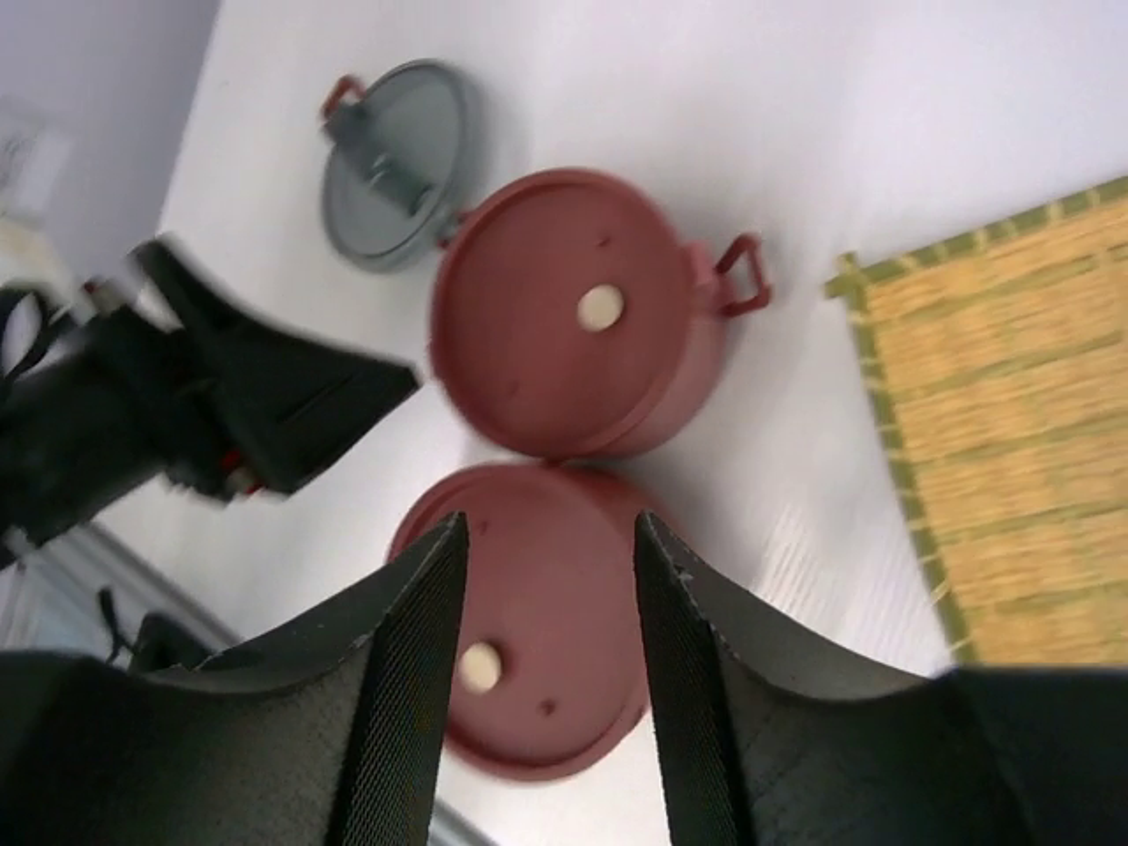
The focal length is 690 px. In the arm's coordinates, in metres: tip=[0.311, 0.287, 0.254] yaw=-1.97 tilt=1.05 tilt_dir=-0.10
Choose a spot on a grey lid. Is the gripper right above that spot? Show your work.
Grey lid: at (397, 184)
Going straight down, the gripper lands at: (757, 509)
Offset right in the picture ≈ -0.196 m
Offset up in the picture ≈ 0.193 m
Picture right, in the arm's axes = (cos(yaw), sin(yaw)) = (cos(-1.97), sin(-1.97)) = (-0.389, -0.921)
Picture up, in the arm's axes = (-sin(yaw), cos(yaw)) = (0.921, -0.389)
Move = offset right * picture right + offset up * picture up = -0.196 * (-0.389, -0.921) + 0.193 * (0.921, -0.389) = (0.254, 0.105) m
New position = tip + move = (0.311, 0.287) + (0.254, 0.105) = (0.565, 0.392) m
Length of the move = sqrt(0.254^2 + 0.105^2) = 0.275 m
Lined up (within 0.02 m)? 0.275 >= 0.02, so no
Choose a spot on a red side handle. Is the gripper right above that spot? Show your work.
Red side handle: at (746, 247)
Going straight down, the gripper lands at: (757, 509)
Offset right in the picture ≈ 0.003 m
Offset up in the picture ≈ 0.132 m
Picture right, in the arm's axes = (cos(yaw), sin(yaw)) = (cos(-1.97), sin(-1.97)) = (-0.389, -0.921)
Picture up, in the arm's axes = (-sin(yaw), cos(yaw)) = (0.921, -0.389)
Move = offset right * picture right + offset up * picture up = 0.003 * (-0.389, -0.921) + 0.132 * (0.921, -0.389) = (0.120, -0.054) m
New position = tip + move = (0.311, 0.287) + (0.120, -0.054) = (0.431, 0.233) m
Length of the move = sqrt(0.120^2 + (-0.054)^2) = 0.132 m
Lined up (within 0.02 m)? 0.132 >= 0.02, so no
